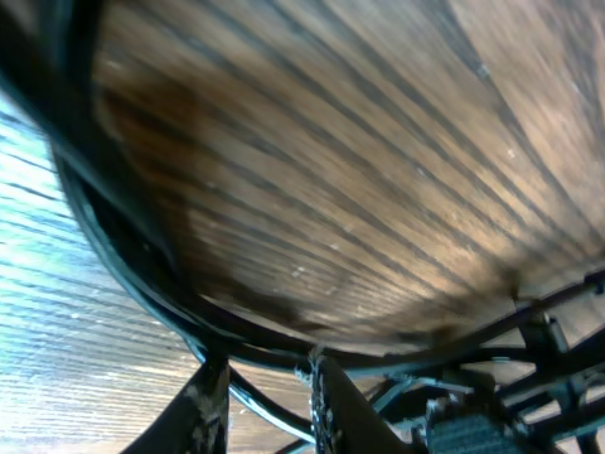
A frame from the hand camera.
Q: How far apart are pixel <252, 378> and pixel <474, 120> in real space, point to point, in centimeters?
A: Approx. 9.2 centimeters
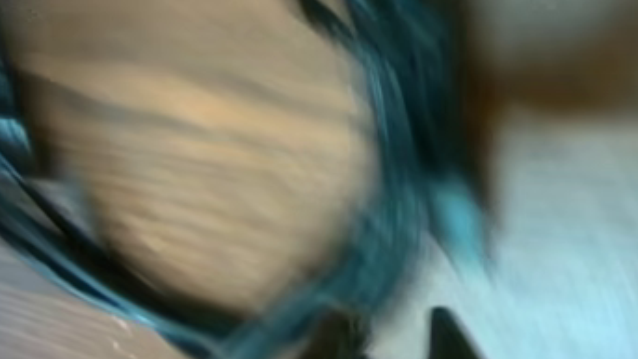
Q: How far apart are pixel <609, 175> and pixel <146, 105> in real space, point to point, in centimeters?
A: Approx. 11.1 centimeters
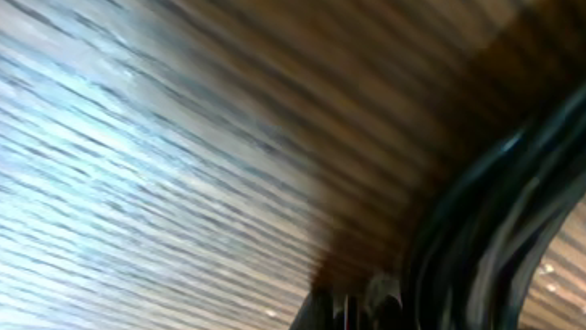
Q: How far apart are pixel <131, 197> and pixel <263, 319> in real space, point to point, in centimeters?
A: Approx. 3.9 centimeters
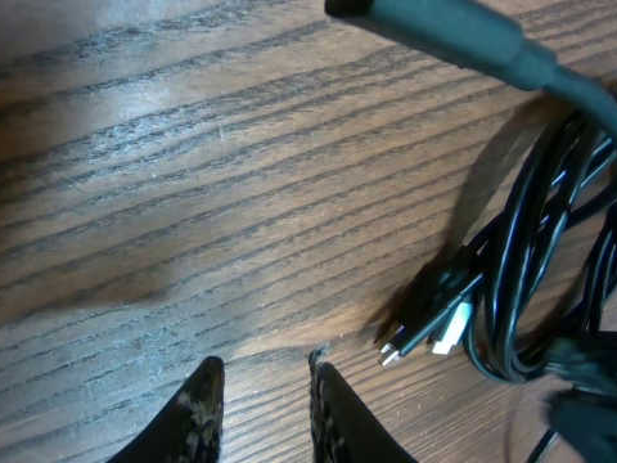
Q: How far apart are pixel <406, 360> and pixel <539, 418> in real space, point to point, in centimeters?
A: Approx. 15.3 centimeters
